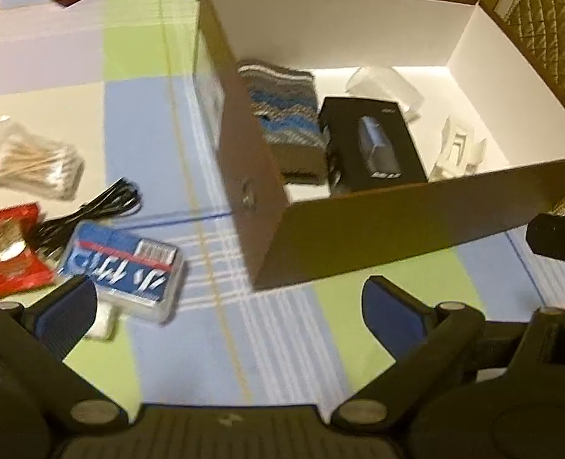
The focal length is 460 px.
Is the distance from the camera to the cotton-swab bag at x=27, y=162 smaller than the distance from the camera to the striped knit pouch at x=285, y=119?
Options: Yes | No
Yes

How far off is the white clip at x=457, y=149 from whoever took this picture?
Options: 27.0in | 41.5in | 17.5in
17.5in

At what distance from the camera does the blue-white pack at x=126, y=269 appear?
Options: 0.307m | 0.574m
0.307m

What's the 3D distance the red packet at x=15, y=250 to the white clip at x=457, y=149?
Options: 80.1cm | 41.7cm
41.7cm

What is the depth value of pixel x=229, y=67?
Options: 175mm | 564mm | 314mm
314mm

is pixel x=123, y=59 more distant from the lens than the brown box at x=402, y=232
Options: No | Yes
Yes

